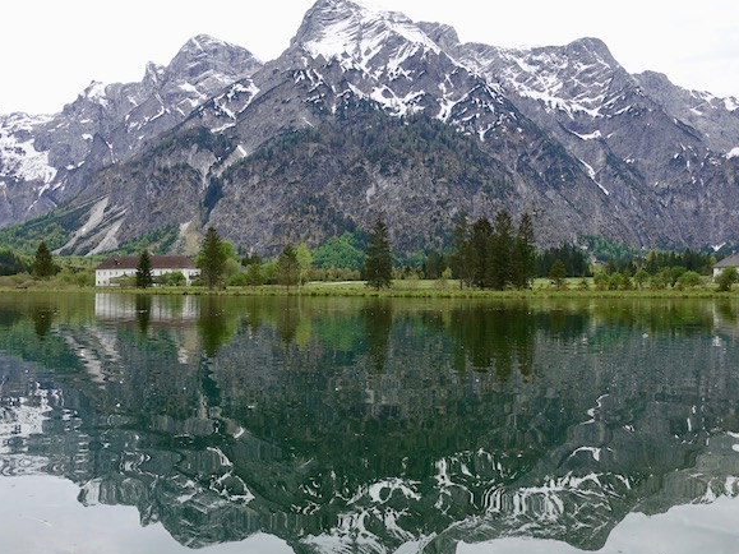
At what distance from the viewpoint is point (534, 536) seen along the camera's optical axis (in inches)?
611

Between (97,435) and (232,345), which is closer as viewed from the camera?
(97,435)

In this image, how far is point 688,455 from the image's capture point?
71.3 ft

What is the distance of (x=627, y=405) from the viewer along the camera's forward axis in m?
29.5

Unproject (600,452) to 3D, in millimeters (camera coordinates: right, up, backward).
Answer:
(7180, -5462, -22177)

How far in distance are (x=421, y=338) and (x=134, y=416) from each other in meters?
33.3

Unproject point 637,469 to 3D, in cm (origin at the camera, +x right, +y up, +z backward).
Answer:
(768, -552, -2039)

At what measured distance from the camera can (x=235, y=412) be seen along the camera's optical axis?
2833 centimetres

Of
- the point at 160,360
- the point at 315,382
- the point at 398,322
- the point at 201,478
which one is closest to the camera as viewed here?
the point at 201,478

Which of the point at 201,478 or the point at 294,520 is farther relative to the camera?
the point at 201,478

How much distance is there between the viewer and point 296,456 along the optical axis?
21833 millimetres

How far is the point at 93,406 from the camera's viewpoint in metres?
29.8

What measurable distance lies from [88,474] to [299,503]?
261 inches

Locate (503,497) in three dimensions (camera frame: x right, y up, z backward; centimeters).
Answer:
(339, -557, -1818)

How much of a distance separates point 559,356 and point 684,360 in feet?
24.8

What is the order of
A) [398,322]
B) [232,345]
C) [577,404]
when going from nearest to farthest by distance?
[577,404] < [232,345] < [398,322]

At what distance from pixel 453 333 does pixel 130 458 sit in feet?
143

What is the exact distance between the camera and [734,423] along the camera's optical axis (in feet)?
85.6

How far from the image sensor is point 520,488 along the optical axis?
18.9m

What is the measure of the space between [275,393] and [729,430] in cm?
1854

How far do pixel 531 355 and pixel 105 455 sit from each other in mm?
30430

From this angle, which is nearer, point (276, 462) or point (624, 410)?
point (276, 462)

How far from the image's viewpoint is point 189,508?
695 inches
